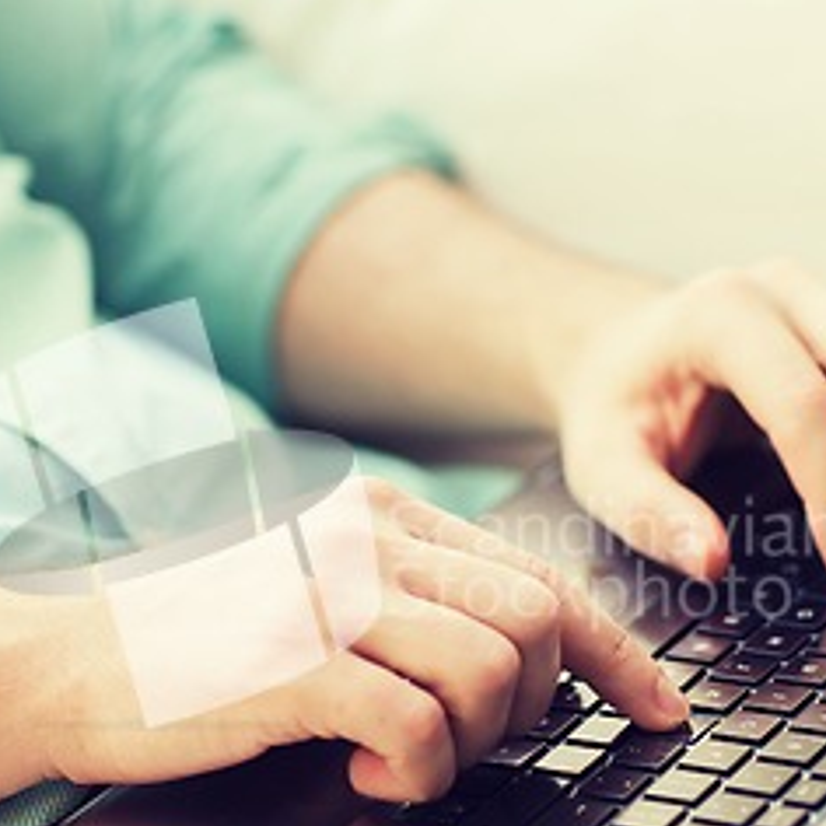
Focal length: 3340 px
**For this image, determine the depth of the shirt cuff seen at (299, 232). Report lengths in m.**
Approx. 1.41 m.

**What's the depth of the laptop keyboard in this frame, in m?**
Approx. 1.01 m.

